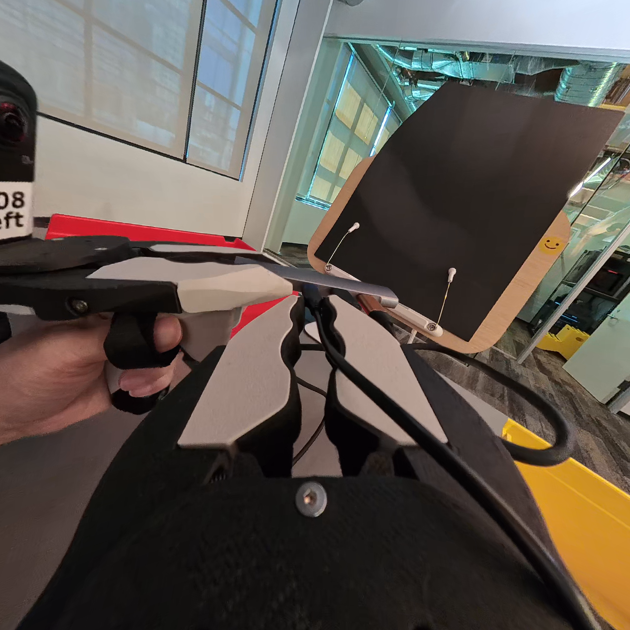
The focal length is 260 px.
pixel (x=79, y=130) z-depth: 2.02 m
pixel (x=187, y=127) distance from viewpoint: 2.62 m
distance to pixel (x=375, y=240) minus distance to pixel (x=311, y=430): 0.12 m
Distance (pixel (x=79, y=130), pixel (x=375, y=240)): 2.78 m
lens-to-pixel (x=613, y=478) distance: 1.77 m
